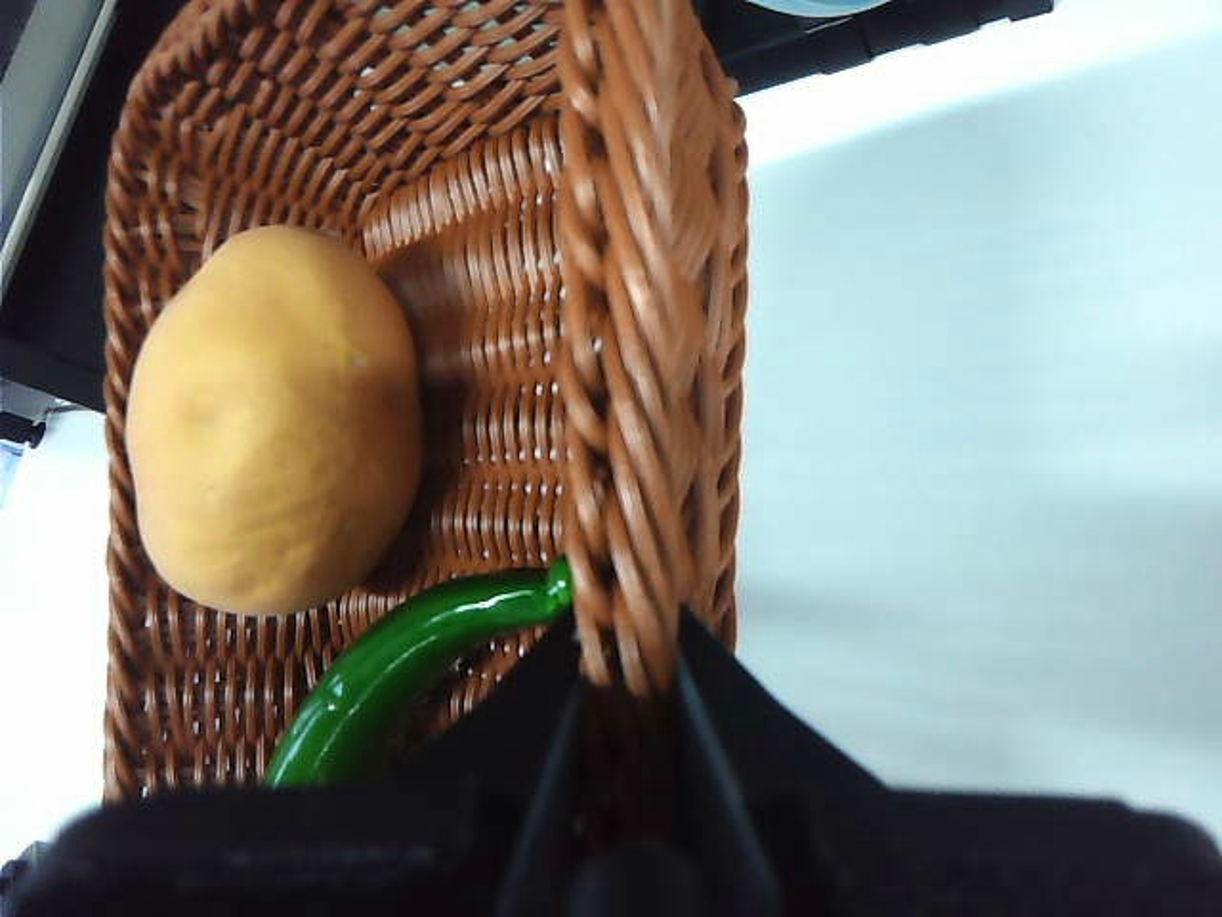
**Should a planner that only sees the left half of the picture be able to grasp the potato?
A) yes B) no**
A)

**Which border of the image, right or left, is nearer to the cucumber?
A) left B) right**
A)

